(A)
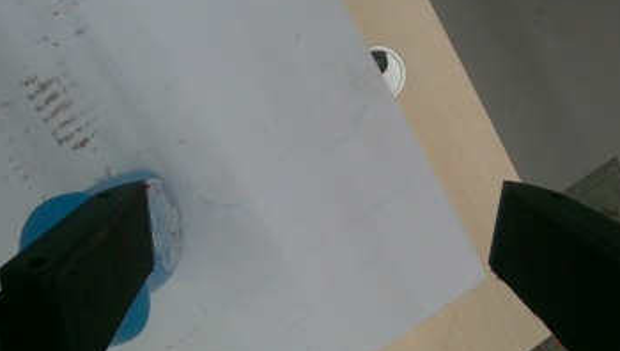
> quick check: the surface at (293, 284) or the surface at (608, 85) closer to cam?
the surface at (293, 284)
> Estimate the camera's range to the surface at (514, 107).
116.6 centimetres
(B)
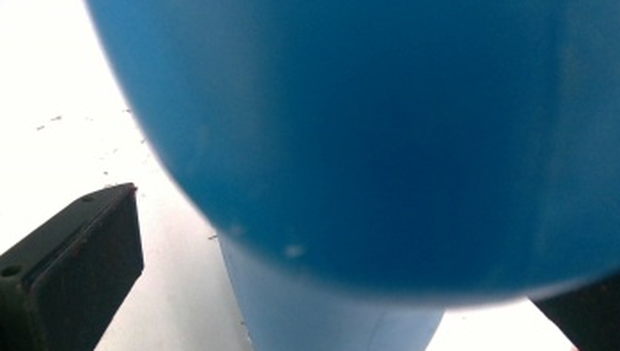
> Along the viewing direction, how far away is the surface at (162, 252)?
17.4 centimetres
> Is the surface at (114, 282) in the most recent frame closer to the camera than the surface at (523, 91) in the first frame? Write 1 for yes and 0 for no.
1
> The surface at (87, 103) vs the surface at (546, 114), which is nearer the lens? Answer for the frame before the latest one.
the surface at (87, 103)
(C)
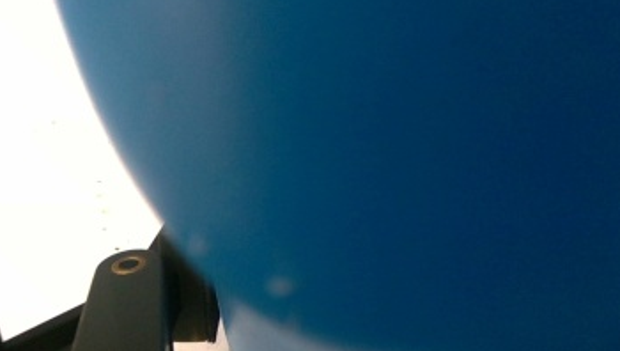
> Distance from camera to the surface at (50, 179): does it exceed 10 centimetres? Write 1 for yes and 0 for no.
1
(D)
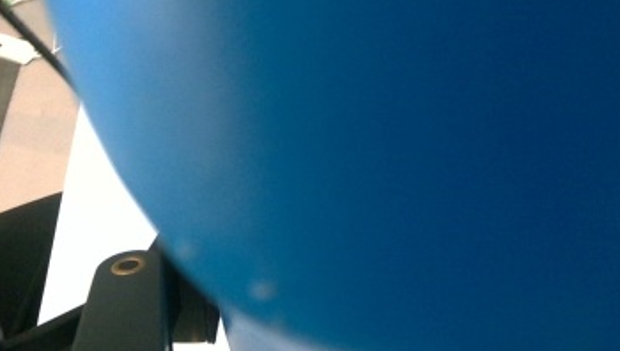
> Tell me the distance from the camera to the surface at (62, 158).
118.5 centimetres
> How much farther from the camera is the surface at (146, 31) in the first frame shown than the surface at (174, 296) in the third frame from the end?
16.2 centimetres
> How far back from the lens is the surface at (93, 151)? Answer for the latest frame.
29.0 centimetres
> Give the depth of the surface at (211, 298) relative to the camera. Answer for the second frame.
16.3 centimetres
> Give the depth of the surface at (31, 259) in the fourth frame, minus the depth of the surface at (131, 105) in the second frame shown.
8.7 centimetres
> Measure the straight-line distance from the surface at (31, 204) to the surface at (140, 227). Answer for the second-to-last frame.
5.8 centimetres
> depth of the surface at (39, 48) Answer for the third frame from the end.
25.8 centimetres
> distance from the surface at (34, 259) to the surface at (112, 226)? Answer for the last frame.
11.9 centimetres
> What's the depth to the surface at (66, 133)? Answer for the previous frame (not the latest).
20.8 centimetres
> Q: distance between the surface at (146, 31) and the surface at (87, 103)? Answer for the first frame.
8.1 centimetres
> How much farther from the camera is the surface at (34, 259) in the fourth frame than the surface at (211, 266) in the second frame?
13.7 centimetres
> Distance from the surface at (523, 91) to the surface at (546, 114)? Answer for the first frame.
10.3 centimetres
